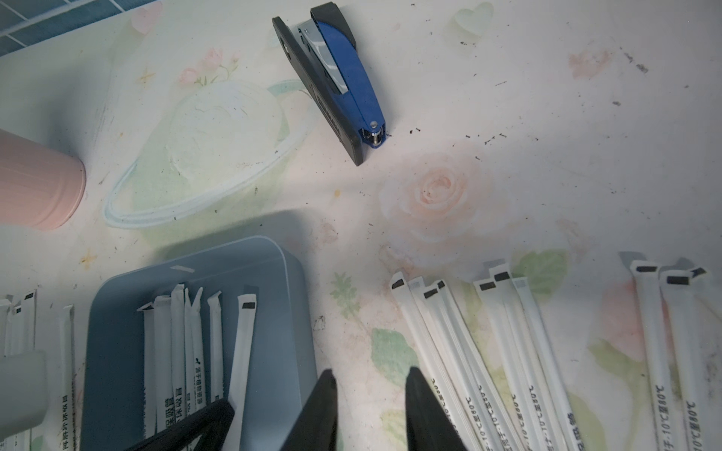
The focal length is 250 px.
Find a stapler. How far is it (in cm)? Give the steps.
Position in the image: (319, 49)
Edges: (306, 21), (377, 147)
Apparent size = √((377 − 306)² + (147 − 21)²) = 145 px
Physical size ≈ 14.1 cm
Distance = focal length × physical size ÷ apparent size = 250 × 14.1 ÷ 145 = 24.3 cm
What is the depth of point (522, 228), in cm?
19.4
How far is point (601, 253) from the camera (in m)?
0.180
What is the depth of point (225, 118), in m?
0.285
